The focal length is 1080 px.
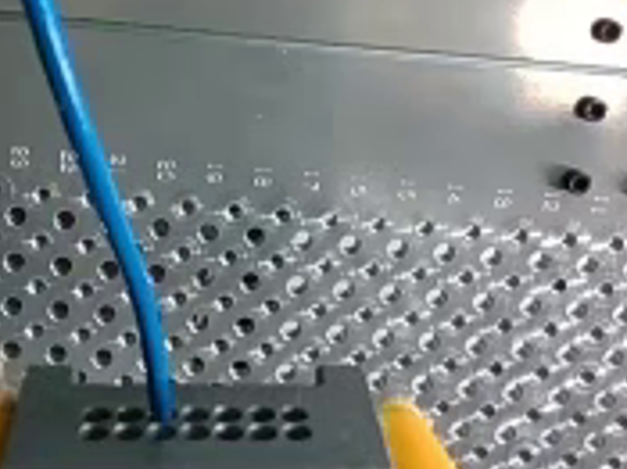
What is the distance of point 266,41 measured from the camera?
43.0 centimetres

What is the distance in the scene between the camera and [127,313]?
17.80 inches

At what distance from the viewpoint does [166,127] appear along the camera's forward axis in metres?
0.434

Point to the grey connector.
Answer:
(195, 452)

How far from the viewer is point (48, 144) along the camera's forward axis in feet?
1.409

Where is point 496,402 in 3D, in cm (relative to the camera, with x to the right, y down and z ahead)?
(7.9, 7.4, 48.5)

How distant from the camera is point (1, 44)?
1.367 feet

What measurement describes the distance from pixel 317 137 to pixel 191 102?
5.3 centimetres

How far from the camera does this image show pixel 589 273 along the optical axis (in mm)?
474

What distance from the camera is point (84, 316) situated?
0.450 meters

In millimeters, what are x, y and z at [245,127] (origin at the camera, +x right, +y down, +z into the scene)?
(-28, -44, 438)

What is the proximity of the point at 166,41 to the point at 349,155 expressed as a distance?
87 millimetres

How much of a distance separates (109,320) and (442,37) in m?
0.179

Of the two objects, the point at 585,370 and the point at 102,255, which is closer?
the point at 102,255

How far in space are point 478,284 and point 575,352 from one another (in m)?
0.055

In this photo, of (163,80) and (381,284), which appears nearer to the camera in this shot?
(163,80)

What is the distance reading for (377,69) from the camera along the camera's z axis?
438 millimetres

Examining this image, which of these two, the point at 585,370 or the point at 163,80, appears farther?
the point at 585,370
